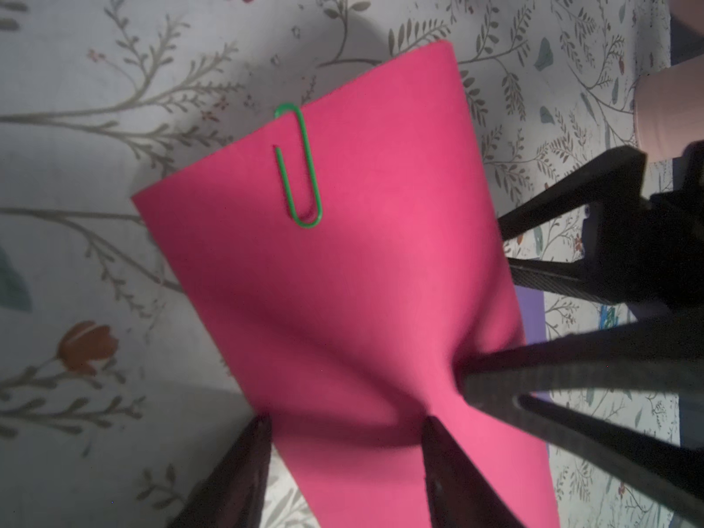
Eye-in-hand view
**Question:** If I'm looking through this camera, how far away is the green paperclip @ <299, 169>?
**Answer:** 8.0 centimeters

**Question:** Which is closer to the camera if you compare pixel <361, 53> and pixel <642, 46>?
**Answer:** pixel <361, 53>

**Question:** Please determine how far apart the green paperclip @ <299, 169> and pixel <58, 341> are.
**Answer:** 7.1 centimeters

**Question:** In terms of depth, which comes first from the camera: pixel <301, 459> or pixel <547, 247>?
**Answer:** pixel <301, 459>

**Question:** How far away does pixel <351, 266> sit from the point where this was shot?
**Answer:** 8.7 centimeters

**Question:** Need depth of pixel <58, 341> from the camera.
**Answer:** 6.9 centimeters

